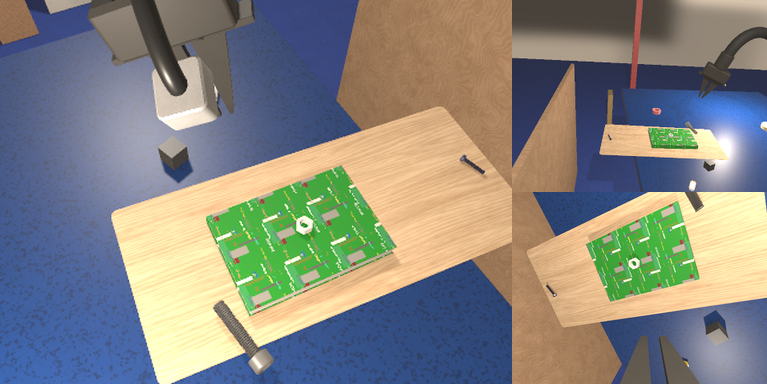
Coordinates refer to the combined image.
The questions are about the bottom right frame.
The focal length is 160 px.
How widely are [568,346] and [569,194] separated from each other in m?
0.594

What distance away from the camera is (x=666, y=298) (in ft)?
1.133

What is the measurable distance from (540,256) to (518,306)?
0.269 m

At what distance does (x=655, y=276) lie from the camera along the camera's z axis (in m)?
0.318

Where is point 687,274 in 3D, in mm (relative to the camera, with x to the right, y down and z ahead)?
(88, -26, 296)

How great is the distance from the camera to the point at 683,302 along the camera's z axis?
33.5cm

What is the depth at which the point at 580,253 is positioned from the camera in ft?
1.244

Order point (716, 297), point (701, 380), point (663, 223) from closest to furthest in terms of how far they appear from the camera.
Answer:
point (663, 223), point (716, 297), point (701, 380)

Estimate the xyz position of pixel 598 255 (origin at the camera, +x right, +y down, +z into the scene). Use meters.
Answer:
(-0.088, -0.069, 0.344)

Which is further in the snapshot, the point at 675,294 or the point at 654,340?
the point at 654,340

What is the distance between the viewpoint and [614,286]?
0.357 meters

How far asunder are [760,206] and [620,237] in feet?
0.775

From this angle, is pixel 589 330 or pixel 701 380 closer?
pixel 701 380

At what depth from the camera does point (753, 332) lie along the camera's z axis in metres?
0.309

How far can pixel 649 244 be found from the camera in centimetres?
30.1

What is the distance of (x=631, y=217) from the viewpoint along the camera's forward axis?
0.313m

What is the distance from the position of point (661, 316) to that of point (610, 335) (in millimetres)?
162
